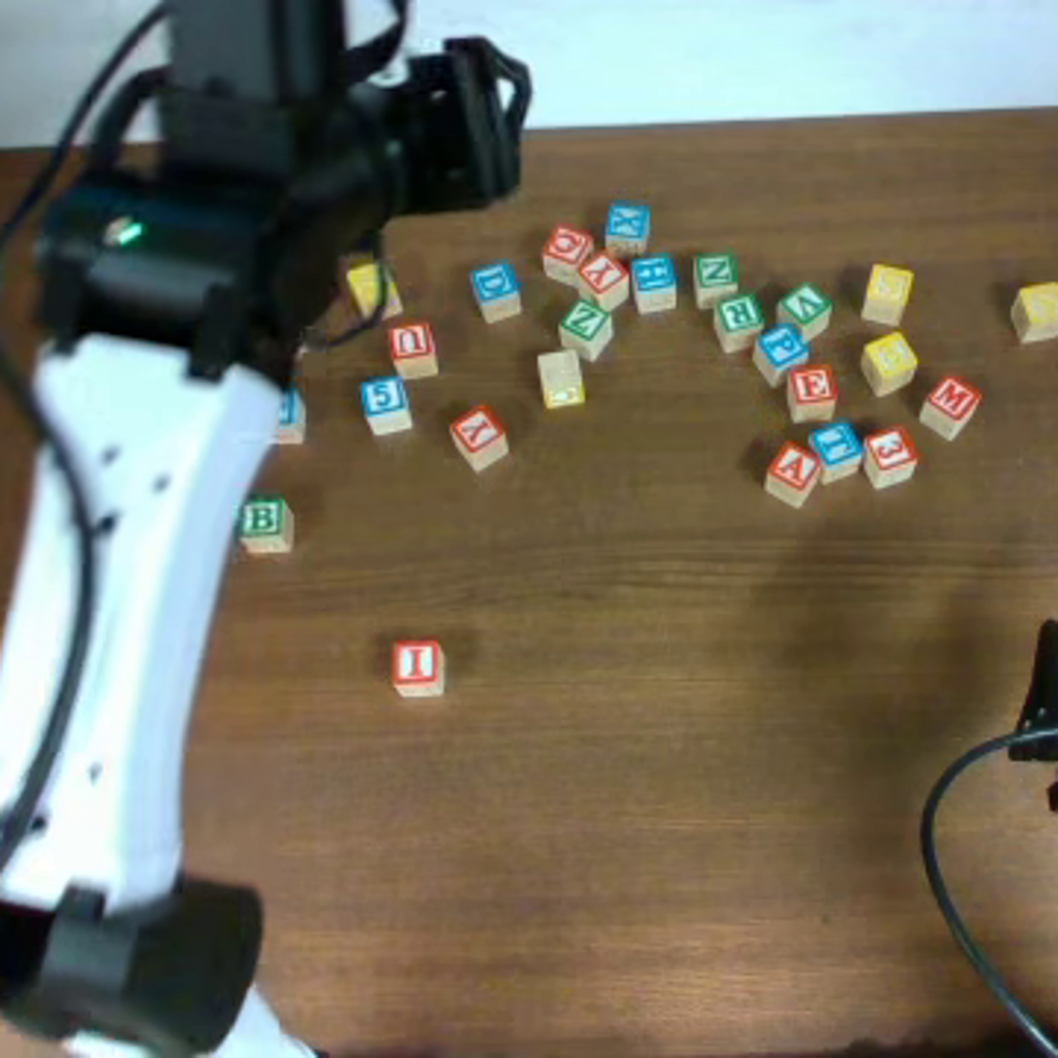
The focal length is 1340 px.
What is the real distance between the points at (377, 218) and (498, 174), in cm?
6.6
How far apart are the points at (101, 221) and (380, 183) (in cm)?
13.1
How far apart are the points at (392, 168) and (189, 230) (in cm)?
13.2
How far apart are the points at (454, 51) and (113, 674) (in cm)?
31.7
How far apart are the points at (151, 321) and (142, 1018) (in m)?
0.219
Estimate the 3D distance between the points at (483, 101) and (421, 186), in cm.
4.8
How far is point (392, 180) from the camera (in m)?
0.549
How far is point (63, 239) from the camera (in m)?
0.452
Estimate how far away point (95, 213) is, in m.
0.437
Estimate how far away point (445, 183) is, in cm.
59.2
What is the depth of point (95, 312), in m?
0.432
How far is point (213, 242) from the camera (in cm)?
43.3
